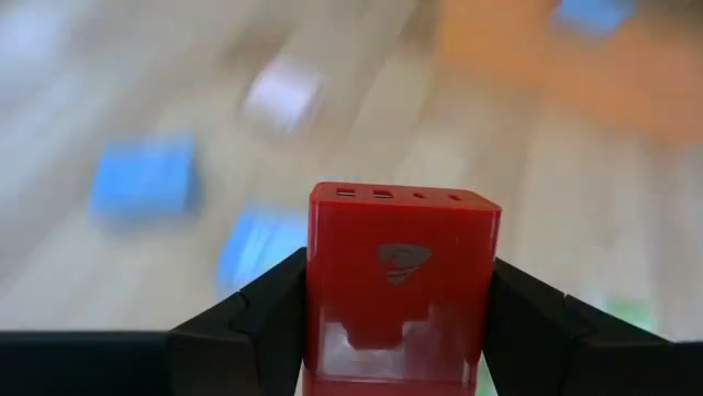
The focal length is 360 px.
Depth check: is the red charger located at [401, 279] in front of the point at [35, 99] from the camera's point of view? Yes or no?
Yes

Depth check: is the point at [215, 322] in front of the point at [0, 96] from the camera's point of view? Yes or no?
Yes

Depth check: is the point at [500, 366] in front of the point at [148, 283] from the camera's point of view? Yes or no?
Yes

